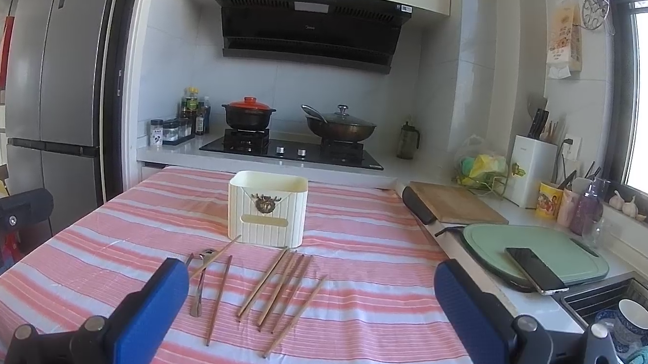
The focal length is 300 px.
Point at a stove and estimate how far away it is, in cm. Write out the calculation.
Position in the image: (243, 143)
Edges: (219, 138), (371, 155)
Size in pixels = √((371 − 219)² + (155 − 138)²) = 153 px
Physical size ≈ 72.0 cm
Depth = focal length × physical size ÷ size in pixels = 300 × 72.0 ÷ 153 = 141.2 cm
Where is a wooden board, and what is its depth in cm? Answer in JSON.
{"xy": [454, 204], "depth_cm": 77.3}
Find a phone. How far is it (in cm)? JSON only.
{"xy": [540, 275], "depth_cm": 39.2}
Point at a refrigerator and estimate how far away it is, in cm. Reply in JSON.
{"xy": [76, 45], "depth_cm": 89.7}
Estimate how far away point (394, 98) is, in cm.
158.3
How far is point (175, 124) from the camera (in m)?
1.215
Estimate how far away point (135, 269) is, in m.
0.443
